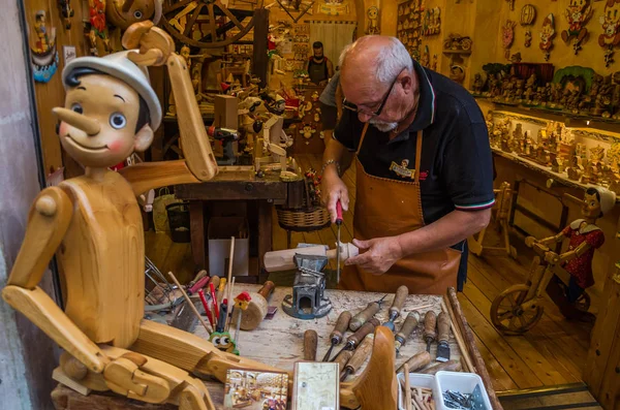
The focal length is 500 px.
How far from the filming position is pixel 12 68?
115 cm

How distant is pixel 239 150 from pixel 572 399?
9.42 ft

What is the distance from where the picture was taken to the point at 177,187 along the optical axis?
3150mm

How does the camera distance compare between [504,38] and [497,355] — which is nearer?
[497,355]

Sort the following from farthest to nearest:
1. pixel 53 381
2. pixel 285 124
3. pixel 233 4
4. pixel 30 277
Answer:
pixel 233 4, pixel 285 124, pixel 53 381, pixel 30 277

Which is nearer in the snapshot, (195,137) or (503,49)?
(195,137)

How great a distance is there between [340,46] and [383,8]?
120 cm

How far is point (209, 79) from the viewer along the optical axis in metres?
5.02

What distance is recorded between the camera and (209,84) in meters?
5.03

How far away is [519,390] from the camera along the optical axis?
2783 mm

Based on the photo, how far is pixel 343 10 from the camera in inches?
403

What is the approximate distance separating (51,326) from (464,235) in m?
1.38

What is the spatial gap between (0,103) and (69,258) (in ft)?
1.25

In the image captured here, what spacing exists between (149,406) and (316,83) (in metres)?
9.00

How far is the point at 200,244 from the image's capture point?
3488 mm

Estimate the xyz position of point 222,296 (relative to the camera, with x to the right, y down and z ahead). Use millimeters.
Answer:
(-288, 304, 1646)

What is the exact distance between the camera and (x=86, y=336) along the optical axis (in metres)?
1.09

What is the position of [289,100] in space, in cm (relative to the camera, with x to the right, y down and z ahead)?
(-22, -112, 535)

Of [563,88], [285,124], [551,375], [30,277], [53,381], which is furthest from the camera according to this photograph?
[285,124]

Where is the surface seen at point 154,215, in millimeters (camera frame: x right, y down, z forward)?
(-1524, 101, 4883)

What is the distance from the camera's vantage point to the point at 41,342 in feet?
4.26

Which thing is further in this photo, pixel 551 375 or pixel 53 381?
pixel 551 375

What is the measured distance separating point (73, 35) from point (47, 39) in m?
0.40
